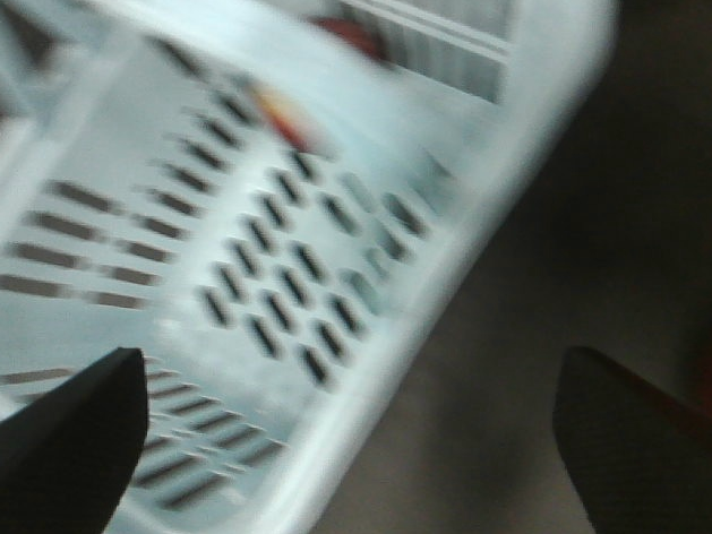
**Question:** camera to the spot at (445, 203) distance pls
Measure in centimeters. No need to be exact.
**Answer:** 21cm

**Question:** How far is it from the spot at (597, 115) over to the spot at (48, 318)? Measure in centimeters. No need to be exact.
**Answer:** 33cm

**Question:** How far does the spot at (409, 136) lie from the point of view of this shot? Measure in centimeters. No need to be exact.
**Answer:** 17cm

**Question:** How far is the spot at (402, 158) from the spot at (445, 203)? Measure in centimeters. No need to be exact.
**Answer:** 4cm

